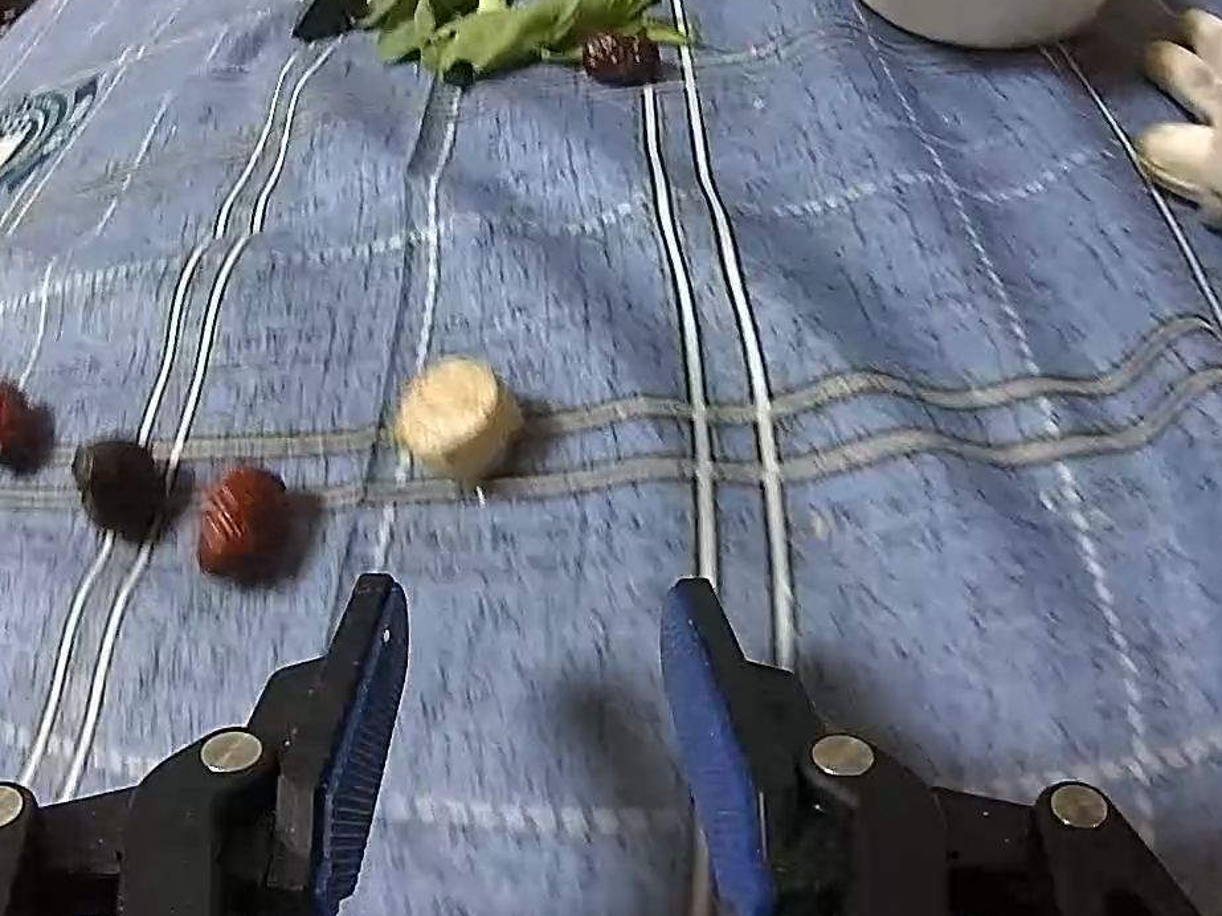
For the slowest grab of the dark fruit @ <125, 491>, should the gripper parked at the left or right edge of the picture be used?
Right
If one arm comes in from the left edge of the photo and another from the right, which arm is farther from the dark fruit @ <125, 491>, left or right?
Right
